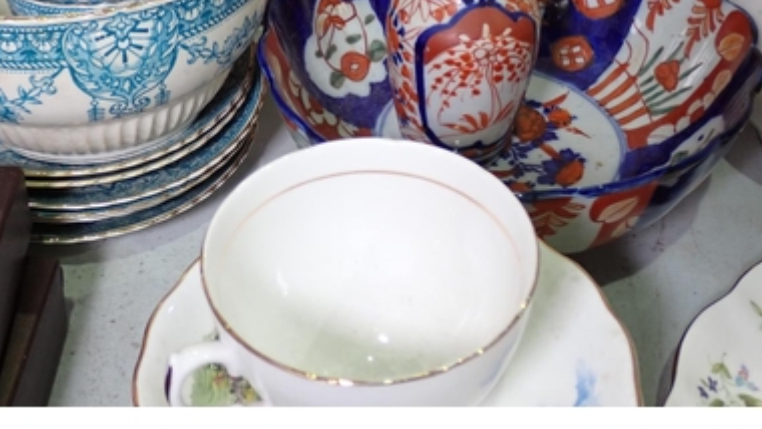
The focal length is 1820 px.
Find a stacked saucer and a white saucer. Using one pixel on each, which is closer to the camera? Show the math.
Stacked saucer: pixel (97, 183), depth ≈ 67.3 cm
White saucer: pixel (534, 375), depth ≈ 58.7 cm
Depths: 58.7 < 67.3
Closer: white saucer
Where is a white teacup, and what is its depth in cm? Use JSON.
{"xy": [365, 279], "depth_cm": 62.5}
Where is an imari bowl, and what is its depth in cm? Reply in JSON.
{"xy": [584, 87], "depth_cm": 73.8}
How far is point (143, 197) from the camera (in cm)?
67.6
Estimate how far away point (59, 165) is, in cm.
67.4
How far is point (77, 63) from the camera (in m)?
0.631
